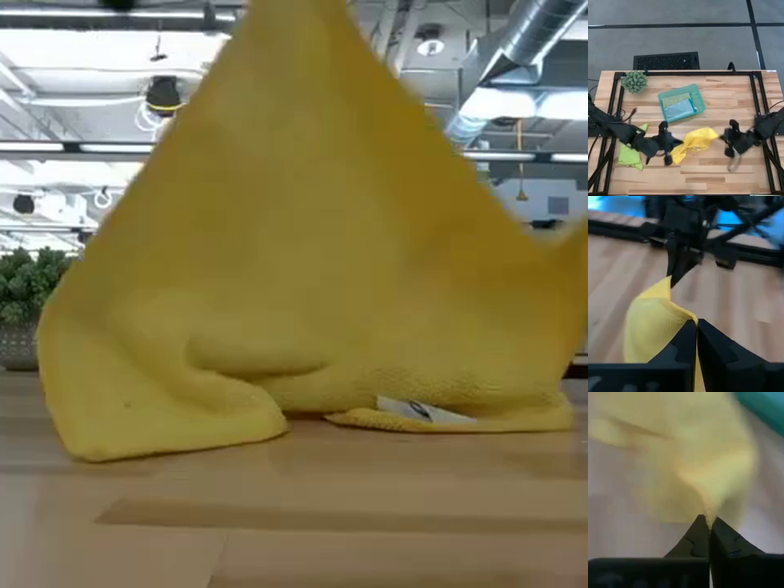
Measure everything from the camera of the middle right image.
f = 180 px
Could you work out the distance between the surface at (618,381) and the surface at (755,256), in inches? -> 23.5
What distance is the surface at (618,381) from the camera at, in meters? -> 0.035
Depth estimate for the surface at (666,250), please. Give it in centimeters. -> 57.5
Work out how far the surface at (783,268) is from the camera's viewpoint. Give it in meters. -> 0.547
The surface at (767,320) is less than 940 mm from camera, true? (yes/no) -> Yes
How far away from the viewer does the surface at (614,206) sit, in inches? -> 103.2
